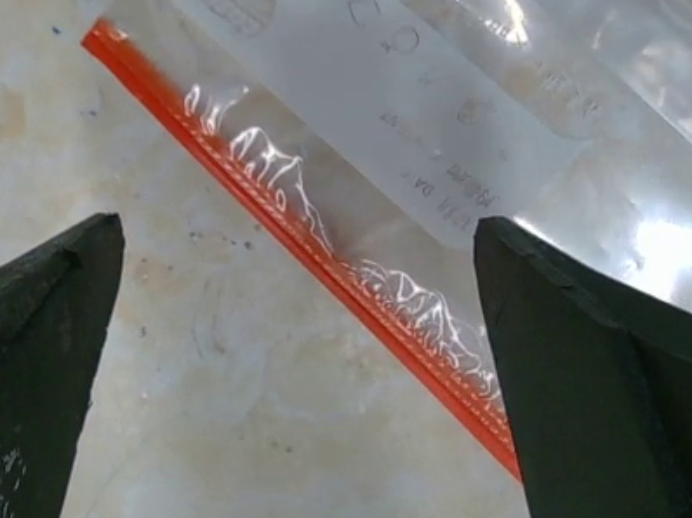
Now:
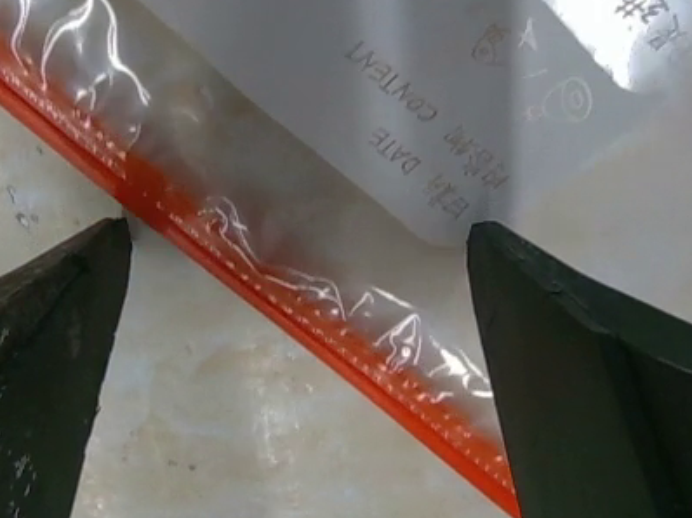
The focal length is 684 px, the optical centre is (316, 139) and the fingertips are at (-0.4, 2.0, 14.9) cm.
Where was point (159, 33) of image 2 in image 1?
[281, 111]
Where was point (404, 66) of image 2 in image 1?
[417, 125]
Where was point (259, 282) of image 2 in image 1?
[336, 271]
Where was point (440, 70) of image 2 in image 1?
[439, 127]
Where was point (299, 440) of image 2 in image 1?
[369, 425]
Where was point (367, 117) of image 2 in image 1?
[398, 158]
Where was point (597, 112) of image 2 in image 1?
[545, 153]
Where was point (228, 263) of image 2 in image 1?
[316, 256]
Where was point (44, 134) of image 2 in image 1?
[212, 171]
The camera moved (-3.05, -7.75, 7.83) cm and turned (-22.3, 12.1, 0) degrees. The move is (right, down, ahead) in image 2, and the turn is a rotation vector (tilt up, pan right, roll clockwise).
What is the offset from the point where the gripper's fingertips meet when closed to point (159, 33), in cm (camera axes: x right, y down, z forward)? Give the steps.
In image 1: (281, 111)
Lens distortion: small
Without the rotation = (281, 111) rotated by (22.3, -12.1, 0) degrees = (119, -182)
Shift in y = -182 - 33 = -215 px
Pixels from centre = -182 - 139 = -321 px
Depth = (focal length * move down - pixels from centre * move ahead) / shift = (684 * (-7.75) - (-321) * 7.83) / (-215) = (-5301 - (-2513.43)) / (-215) = -2787.57 / (-215) = 13.0 cm
Right of the camera = (x - centre x) * depth / focal length = (159 - 316) * 13.0 / 684 = -3.0 cm
Down from the camera = (y - centre y) * depth / focal length = (33 - 139) * 13.0 / 684 = -2.0 cm
Offset = (right, down, depth) - fingertips = (-3.0, -2.0, 13.0) - (-0.4, 2.0, 14.9) = (-2.6, -4.0, -1.9) cm
Between the fingers? no
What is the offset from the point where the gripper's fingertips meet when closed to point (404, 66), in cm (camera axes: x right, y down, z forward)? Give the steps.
In image 1: (417, 125)
Lens distortion: small
Without the rotation = (417, 125) rotated by (22.3, -12.1, 0) degrees = (272, -158)
Shift in y = -158 - 66 = -224 px
Pixels from centre = -158 - 139 = -297 px
Depth = (focal length * move down - pixels from centre * move ahead) / shift = (684 * (-7.75) - (-297) * 7.83) / (-224) = (-5301 - (-2325.51)) / (-224) = -2975.49 / (-224) = 13.3 cm
Right of the camera = (x - centre x) * depth / focal length = (404 - 316) * 13.3 / 684 = 1.7 cm
Down from the camera = (y - centre y) * depth / focal length = (66 - 139) * 13.3 / 684 = -1.4 cm
Offset = (right, down, depth) - fingertips = (1.7, -1.4, 13.3) - (-0.4, 2.0, 14.9) = (2.1, -3.4, -1.6) cm
Between the fingers? no
